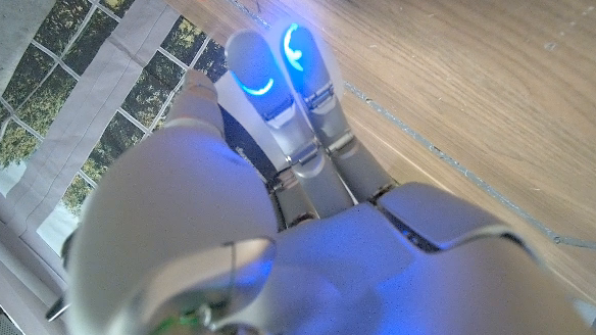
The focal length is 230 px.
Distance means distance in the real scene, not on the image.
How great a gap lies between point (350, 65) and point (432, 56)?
108 mm

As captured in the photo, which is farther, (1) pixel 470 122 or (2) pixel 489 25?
(1) pixel 470 122

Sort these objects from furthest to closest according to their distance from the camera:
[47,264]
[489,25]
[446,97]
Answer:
1. [47,264]
2. [446,97]
3. [489,25]

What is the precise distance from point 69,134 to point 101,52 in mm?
253

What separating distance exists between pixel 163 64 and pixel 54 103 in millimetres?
370

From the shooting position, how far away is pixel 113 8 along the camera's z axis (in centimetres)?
75.3

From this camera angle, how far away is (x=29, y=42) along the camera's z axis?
76.0 centimetres

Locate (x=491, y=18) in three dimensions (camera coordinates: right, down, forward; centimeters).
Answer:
(12.7, -8.9, 15.0)

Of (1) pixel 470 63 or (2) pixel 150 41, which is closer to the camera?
(1) pixel 470 63

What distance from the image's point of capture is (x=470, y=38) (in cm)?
16.7

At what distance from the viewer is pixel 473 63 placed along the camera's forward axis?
18.0cm

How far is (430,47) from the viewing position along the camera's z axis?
194 mm

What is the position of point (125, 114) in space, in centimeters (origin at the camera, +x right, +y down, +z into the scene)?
(-51.4, -14.3, 68.0)

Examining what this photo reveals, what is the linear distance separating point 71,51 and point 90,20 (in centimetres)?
11.0

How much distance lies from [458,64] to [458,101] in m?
0.043

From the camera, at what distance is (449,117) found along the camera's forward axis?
249mm

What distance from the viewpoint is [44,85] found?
28.71 inches

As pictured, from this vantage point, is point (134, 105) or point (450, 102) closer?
point (450, 102)

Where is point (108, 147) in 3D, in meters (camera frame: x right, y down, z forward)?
(-0.557, -0.054, 0.672)

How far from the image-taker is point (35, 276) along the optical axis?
0.631 m

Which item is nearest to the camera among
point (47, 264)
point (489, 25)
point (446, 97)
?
point (489, 25)

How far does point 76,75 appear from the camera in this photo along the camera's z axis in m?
0.726

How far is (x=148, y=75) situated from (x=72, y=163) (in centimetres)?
32.7
